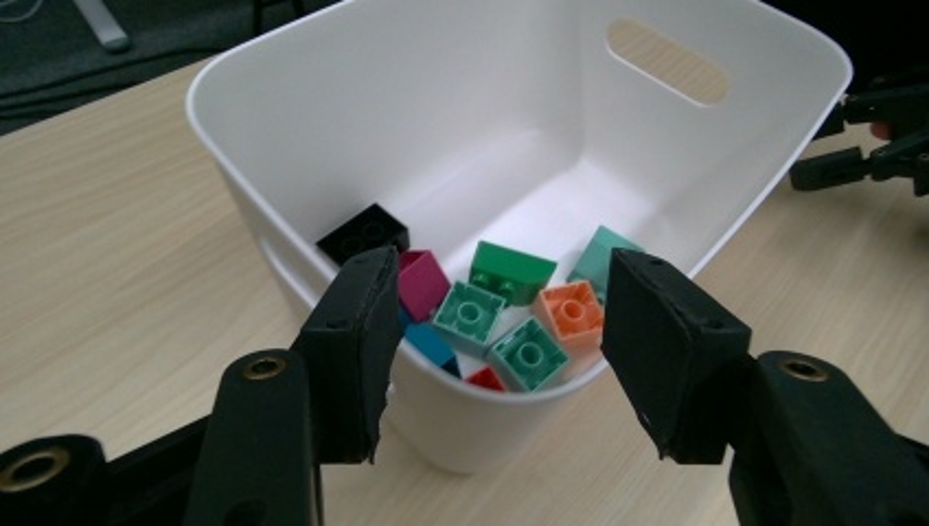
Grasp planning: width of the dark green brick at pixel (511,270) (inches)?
1.1in

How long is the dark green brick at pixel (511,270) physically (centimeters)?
4.1cm

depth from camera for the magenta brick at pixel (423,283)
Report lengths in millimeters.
271mm

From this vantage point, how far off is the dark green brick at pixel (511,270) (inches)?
10.6in

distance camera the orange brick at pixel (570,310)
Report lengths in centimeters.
26.6cm

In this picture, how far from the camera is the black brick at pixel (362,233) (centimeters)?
29.0cm

